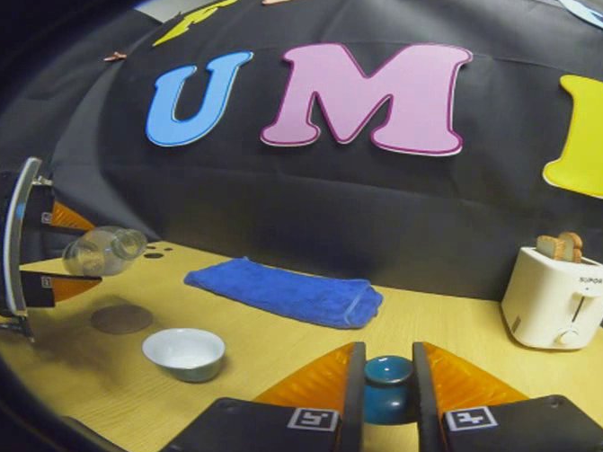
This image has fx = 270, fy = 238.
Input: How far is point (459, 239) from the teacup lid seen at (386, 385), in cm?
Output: 40.6
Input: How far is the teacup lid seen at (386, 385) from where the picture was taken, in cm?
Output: 9.7
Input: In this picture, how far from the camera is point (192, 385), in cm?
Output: 21.2
